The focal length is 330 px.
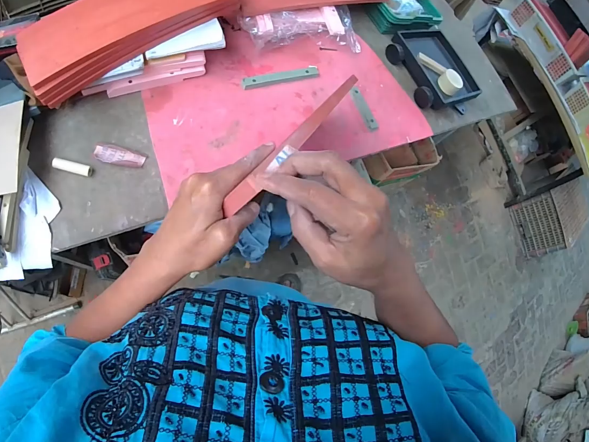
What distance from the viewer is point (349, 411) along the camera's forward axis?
0.204 m

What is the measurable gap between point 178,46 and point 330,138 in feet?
1.126

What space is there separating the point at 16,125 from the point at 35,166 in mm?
97

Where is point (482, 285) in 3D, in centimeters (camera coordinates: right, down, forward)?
(109.0, 38.8, 165.7)

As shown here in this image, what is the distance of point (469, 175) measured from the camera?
5.759 ft

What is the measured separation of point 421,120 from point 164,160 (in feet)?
1.960

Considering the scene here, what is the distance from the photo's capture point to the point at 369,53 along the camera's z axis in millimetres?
734

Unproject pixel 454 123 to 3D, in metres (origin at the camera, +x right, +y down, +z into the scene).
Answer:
(0.443, -0.248, 0.794)

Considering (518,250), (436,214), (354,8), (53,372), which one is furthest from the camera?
(518,250)

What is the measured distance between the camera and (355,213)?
217 millimetres

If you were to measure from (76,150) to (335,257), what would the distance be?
0.527 meters

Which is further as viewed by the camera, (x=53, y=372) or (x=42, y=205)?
(x=42, y=205)

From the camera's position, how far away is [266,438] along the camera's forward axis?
0.172 m

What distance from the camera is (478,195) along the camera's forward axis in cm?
171.3

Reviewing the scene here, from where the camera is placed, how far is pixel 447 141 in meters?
1.723

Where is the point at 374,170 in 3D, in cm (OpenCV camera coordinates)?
(23.7, -14.4, 94.6)

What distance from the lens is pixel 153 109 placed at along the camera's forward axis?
0.564 meters

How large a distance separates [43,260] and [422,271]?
1504 mm

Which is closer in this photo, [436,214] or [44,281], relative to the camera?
[44,281]

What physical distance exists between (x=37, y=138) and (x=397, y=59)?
2.824ft

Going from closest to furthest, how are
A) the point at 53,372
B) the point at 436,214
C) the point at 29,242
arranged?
the point at 53,372 → the point at 29,242 → the point at 436,214

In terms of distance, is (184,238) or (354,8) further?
(354,8)

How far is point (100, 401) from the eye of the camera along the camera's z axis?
0.169 meters
